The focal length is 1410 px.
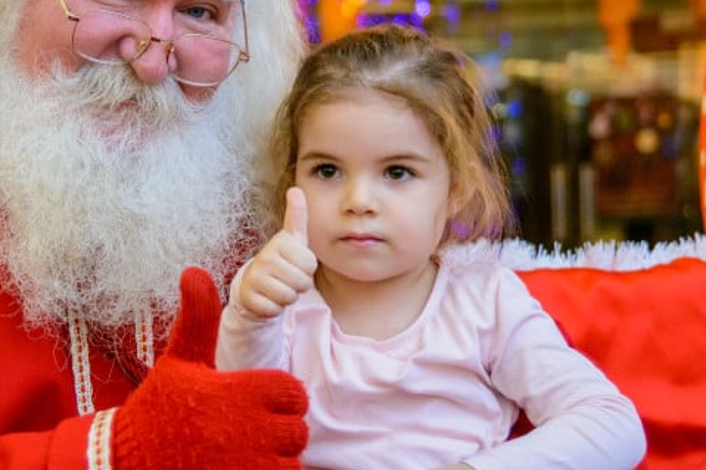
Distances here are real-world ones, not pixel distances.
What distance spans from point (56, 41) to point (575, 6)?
6183 millimetres

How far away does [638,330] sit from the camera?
230cm

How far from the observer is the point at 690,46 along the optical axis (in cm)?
732

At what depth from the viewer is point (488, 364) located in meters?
1.85

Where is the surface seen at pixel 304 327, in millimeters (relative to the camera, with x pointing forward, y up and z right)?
(1867, -122, -64)

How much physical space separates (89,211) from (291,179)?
0.29m

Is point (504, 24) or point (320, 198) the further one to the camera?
point (504, 24)

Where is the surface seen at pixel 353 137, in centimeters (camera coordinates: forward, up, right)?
(179, 12, 0)

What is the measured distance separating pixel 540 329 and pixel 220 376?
0.57 metres

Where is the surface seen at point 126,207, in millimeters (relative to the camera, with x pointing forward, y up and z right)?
(1834, 36, -297)

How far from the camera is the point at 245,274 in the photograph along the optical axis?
63.7 inches

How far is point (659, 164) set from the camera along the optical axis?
717cm

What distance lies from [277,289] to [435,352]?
323 mm

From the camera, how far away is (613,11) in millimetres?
7579

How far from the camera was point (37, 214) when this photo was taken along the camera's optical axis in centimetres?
178

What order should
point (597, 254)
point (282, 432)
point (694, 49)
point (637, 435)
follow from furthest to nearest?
point (694, 49) → point (597, 254) → point (637, 435) → point (282, 432)

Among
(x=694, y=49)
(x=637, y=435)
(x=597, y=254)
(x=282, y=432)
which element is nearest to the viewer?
(x=282, y=432)

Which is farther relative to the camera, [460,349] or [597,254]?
[597,254]

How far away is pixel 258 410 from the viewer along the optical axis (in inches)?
55.3

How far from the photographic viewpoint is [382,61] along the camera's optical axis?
6.05ft

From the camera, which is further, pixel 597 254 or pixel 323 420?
pixel 597 254

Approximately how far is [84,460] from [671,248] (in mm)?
1278

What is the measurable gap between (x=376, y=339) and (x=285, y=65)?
1.88 ft
